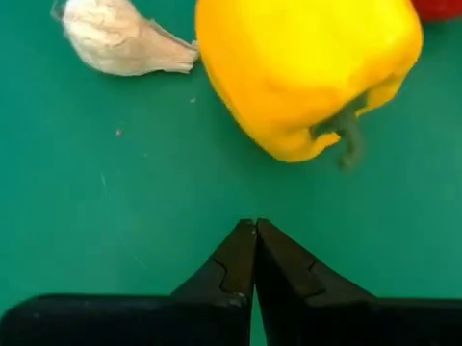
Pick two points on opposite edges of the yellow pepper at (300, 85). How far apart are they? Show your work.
True span ≈ 7.2 cm
Edges: (212, 85), (401, 85)
Span in pixels = 401 - 212 = 189 px
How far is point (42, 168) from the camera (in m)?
0.16
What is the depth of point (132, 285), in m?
0.15
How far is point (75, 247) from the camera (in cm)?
15.1
